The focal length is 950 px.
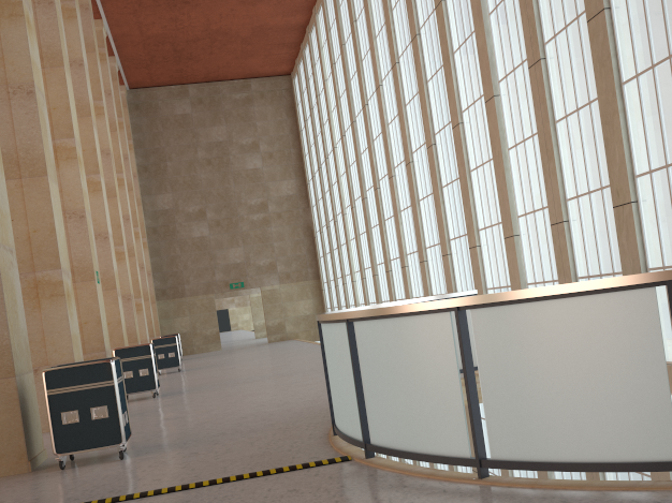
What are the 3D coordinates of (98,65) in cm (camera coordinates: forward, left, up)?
(4164, 999, 782)

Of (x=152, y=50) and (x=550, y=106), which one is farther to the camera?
(x=152, y=50)

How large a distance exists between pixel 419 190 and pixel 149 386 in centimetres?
1189

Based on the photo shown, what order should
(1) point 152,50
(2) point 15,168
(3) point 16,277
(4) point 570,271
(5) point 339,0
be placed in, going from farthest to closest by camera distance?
(1) point 152,50, (5) point 339,0, (2) point 15,168, (4) point 570,271, (3) point 16,277

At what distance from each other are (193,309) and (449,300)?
54.0 m

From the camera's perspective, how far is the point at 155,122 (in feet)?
205

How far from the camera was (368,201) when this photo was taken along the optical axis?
42.9 m

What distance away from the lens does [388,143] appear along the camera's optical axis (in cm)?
3656

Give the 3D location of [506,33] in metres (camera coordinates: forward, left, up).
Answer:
(22.54, -4.04, 5.15)

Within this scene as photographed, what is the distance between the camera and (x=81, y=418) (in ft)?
47.5

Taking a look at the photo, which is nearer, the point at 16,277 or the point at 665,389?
the point at 665,389

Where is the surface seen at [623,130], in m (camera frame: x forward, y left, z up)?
(16.78, -5.14, 2.18)

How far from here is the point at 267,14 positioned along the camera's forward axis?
5060 centimetres

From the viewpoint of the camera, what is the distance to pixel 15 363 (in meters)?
14.9

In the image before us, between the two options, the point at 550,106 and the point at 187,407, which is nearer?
the point at 550,106

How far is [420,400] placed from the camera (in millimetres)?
9685

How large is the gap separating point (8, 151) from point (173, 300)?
40.9 metres

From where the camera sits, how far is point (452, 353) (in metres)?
9.14

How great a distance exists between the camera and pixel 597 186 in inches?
725

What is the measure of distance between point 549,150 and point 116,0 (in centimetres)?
3095

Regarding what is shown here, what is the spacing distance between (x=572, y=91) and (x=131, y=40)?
3745 cm

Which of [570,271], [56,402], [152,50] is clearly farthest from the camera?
[152,50]

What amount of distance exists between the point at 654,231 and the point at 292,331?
47.5m
